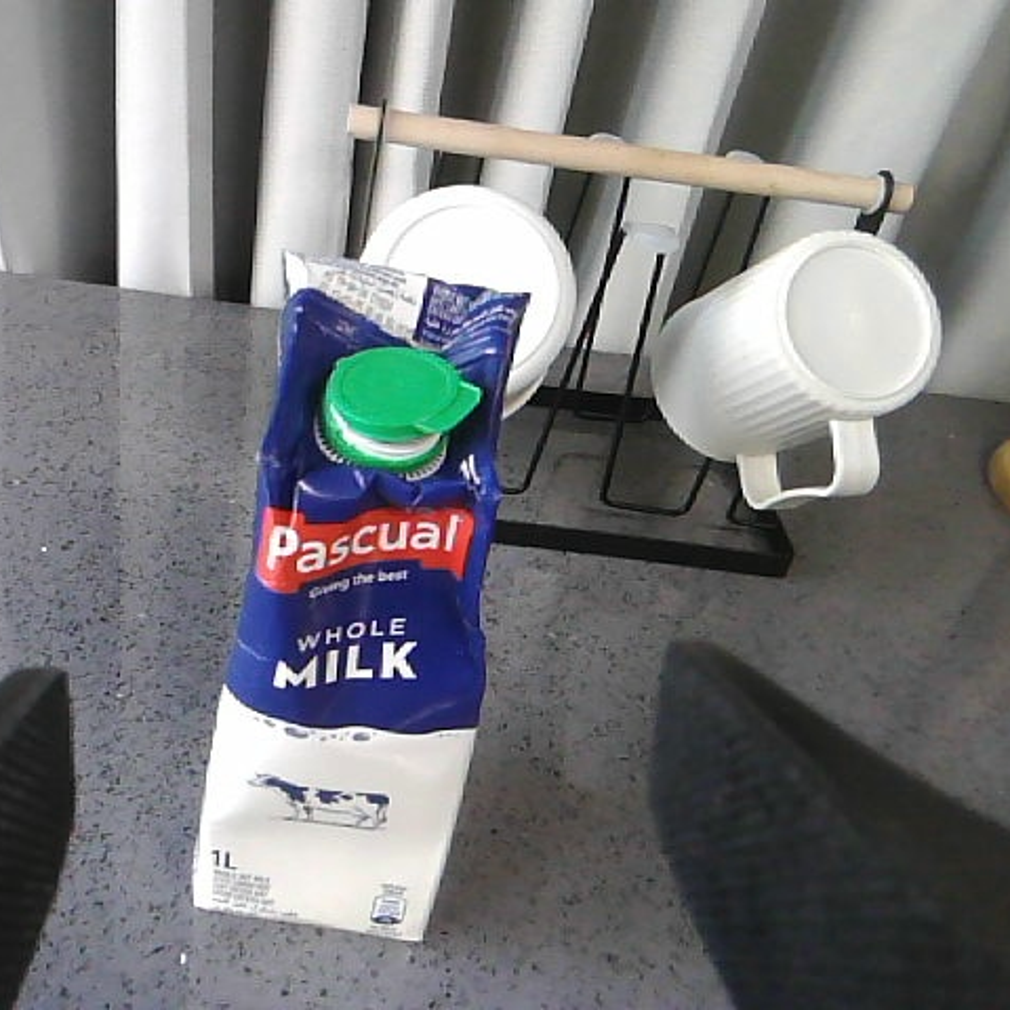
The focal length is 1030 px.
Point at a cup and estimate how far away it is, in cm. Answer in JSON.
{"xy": [821, 337], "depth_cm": 40.3}
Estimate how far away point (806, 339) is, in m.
0.402
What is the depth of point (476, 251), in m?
0.401
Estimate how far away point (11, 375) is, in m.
0.556
